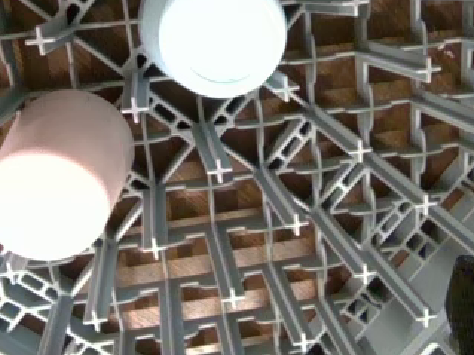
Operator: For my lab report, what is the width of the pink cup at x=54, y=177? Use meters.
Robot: Roughly 0.059 m.
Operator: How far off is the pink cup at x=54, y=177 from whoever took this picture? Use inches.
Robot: Roughly 8.5 in.
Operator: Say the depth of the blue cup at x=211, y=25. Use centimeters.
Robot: Roughly 20.8 cm.
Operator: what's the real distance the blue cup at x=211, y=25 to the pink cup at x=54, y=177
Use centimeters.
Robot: Roughly 9.8 cm.
